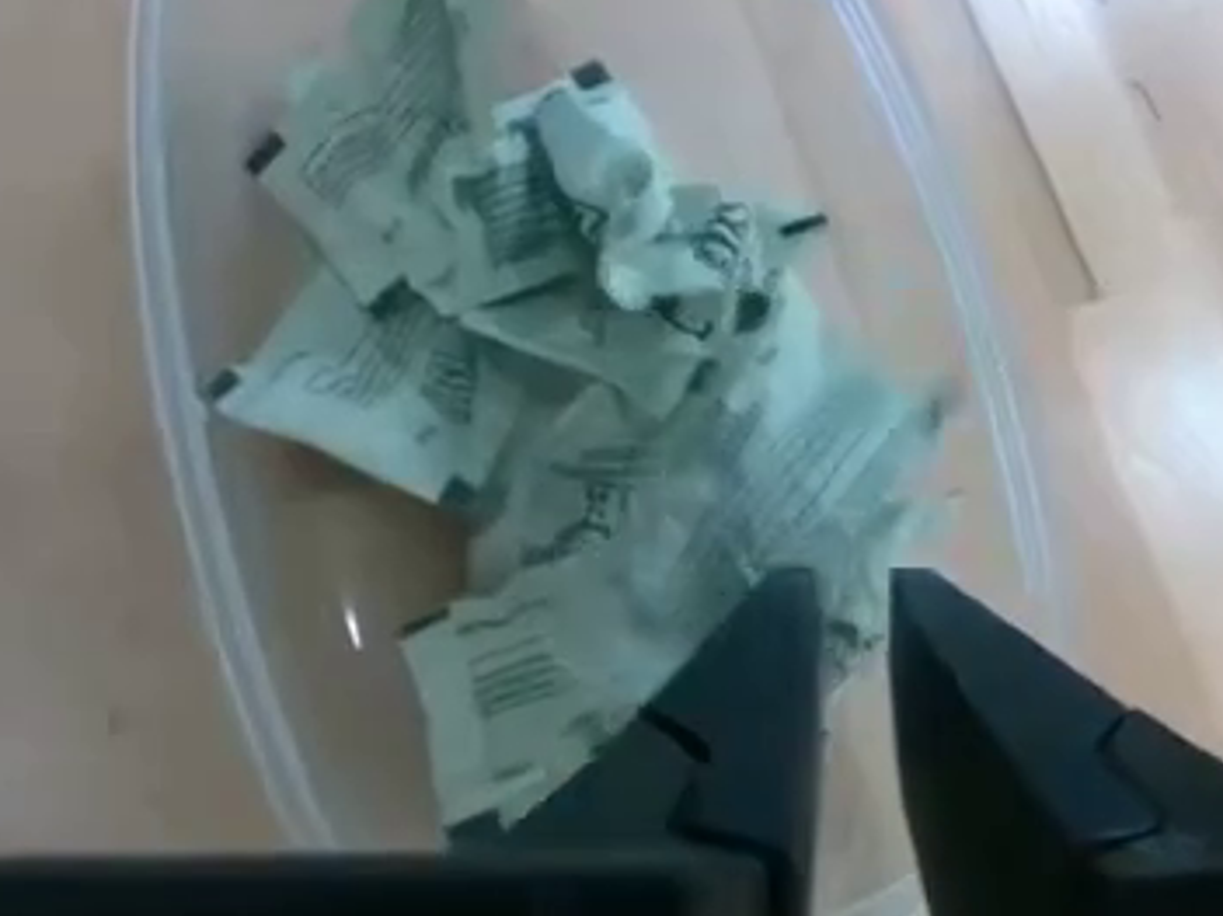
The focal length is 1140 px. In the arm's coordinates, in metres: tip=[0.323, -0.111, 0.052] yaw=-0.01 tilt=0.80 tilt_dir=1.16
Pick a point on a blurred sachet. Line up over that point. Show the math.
Blurred sachet: pixel (831, 461)
Going straight down, the gripper lands at: (677, 711)
Offset right in the picture ≈ 0.006 m
Offset up in the picture ≈ 0.025 m
Picture right, in the arm's axes = (cos(yaw), sin(yaw)) = (cos(-0.01), sin(-0.01)) = (1.000, -0.010)
Picture up, in the arm's axes = (-sin(yaw), cos(yaw)) = (0.010, 1.000)
Move = offset right × picture right + offset up × picture up = 0.006 × (1.000, -0.010) + 0.025 × (0.010, 1.000) = (0.006, 0.025) m
Goal = tip + move = (0.323, -0.111) + (0.006, 0.025) = (0.329, -0.086) m
Length of the move = √(0.006² + 0.025²) = 0.026 m
Lined up before the move (within 0.02 m)? 0.026 ≥ 0.02, so no
